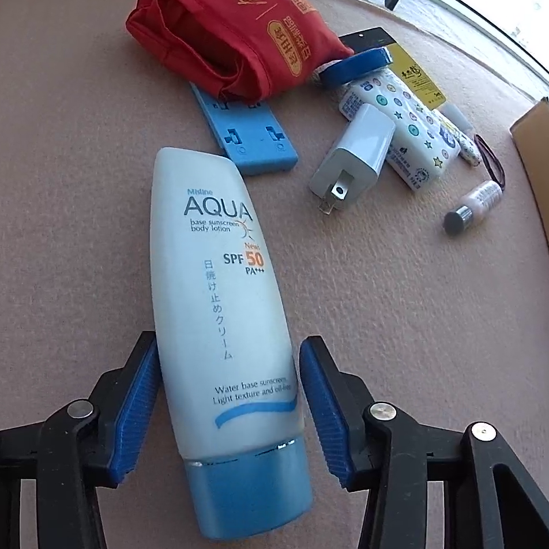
[request] To get the sunscreen tube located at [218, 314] to the red bag located at [244, 38], which way does it have to go in the frame: down or up? Return JSON.
[reply] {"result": "up"}
[request] The red bag located at [244, 38] stays put; to reach it, must the sunscreen tube move farther from the camera or closer to it? Return JSON.
[reply] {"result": "farther"}
[request] Is the sunscreen tube slimmer than 5.3 centimeters? Return JSON.
[reply] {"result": true}
